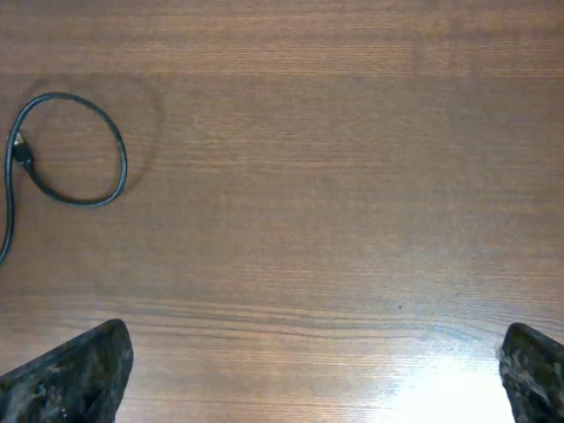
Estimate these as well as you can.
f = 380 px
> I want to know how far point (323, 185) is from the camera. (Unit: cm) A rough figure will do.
40 centimeters
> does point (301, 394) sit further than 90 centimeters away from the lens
nope
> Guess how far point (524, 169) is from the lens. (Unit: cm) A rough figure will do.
38 centimeters
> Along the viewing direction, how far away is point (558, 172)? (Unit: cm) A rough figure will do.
38 centimeters
